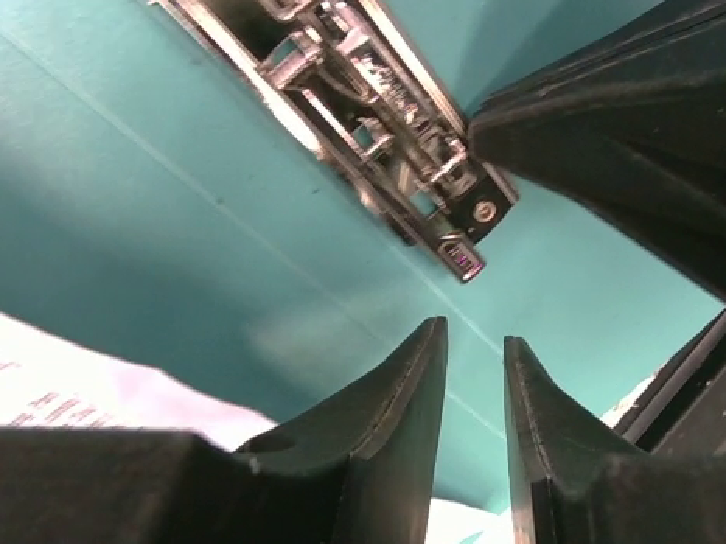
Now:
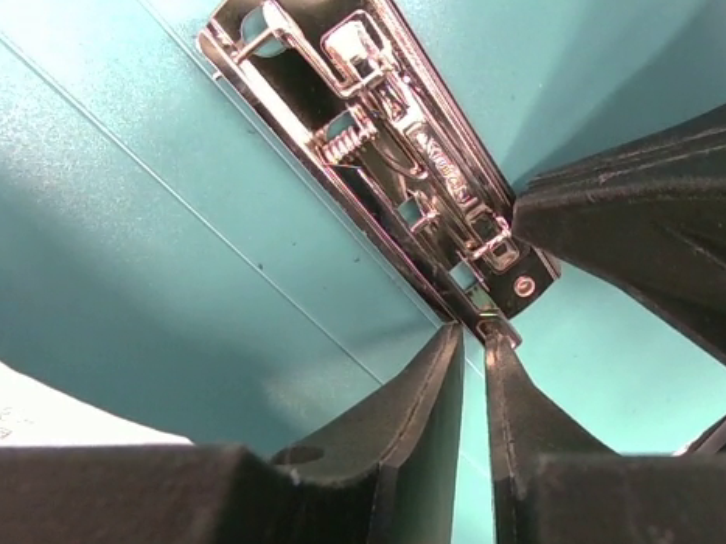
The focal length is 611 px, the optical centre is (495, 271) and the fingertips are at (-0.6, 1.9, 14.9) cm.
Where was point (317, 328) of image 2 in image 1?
[287, 265]
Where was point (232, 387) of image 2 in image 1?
[212, 330]
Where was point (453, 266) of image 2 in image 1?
[411, 193]
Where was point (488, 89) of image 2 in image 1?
[429, 9]
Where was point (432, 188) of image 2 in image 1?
[383, 113]
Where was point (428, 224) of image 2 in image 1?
[382, 150]
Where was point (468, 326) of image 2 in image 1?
[431, 249]
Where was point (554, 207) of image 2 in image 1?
[501, 124]
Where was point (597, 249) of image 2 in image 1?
[549, 164]
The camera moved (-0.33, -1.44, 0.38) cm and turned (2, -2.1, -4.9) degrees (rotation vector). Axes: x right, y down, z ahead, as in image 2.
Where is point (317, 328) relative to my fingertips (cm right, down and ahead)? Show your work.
In image 1: (287, 265)
Lens distortion: small
With the camera's turn undone = (287, 265) rotated by (-2, 2.1, 4.9) degrees = (312, 270)
Shift in y = 270 - 328 = -58 px
Pixels from centre = 270 - 271 = -1 px
Depth = (focal length * move down - pixels from centre * move ahead) / shift = (611 * (-1.44) - (-1) * 0.38) / (-58) = (-879.84 - (-0.38)) / (-58) = -879.46 / (-58) = 15.2 cm
Right of the camera = (x - centre x) * depth / focal length = (317 - 495) * 15.2 / 611 = -4.4 cm
Down from the camera = (y - centre y) * depth / focal length = (328 - 271) * 15.2 / 611 = 1.4 cm
Offset = (right, down, depth) - fingertips = (-4.4, 1.4, 15.2) - (-0.6, 1.9, 14.9) = (-3.8, -0.5, 0.3) cm
Is that point where the fingertips would close? maybe
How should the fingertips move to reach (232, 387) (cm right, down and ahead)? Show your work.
In image 1: (212, 330)
Lens distortion: small
With the camera's turn undone = (212, 330) rotated by (-2, 2.1, 4.9) degrees = (233, 327)
Shift in y = 327 - 387 = -60 px
Pixels from centre = 327 - 271 = 56 px
Depth = (focal length * move down - pixels from centre * move ahead) / shift = (611 * (-1.44) - 56 * 0.38) / (-60) = (-879.84 - 21.28) / (-60) = -901.12 / (-60) = 15.0 cm
Right of the camera = (x - centre x) * depth / focal length = (232 - 495) * 15.0 / 611 = -6.5 cm
Down from the camera = (y - centre y) * depth / focal length = (387 - 271) * 15.0 / 611 = 2.8 cm
Offset = (right, down, depth) - fingertips = (-6.5, 2.8, 15.0) - (-0.6, 1.9, 14.9) = (-5.9, 0.9, 0.1) cm
Is that point where the fingertips would close? no
